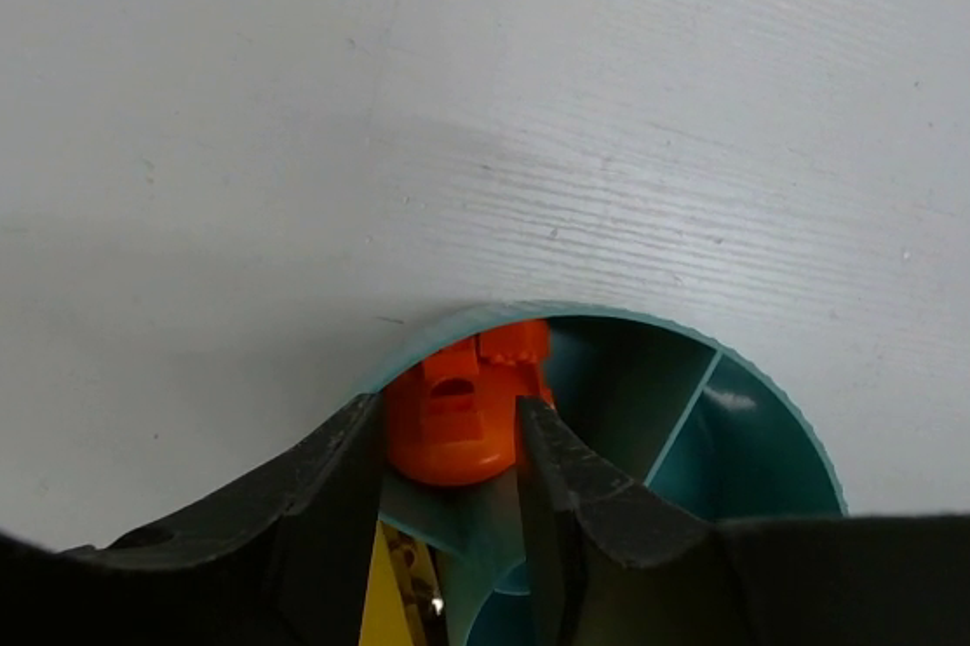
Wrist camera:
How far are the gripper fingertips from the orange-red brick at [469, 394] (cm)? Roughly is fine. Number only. 4
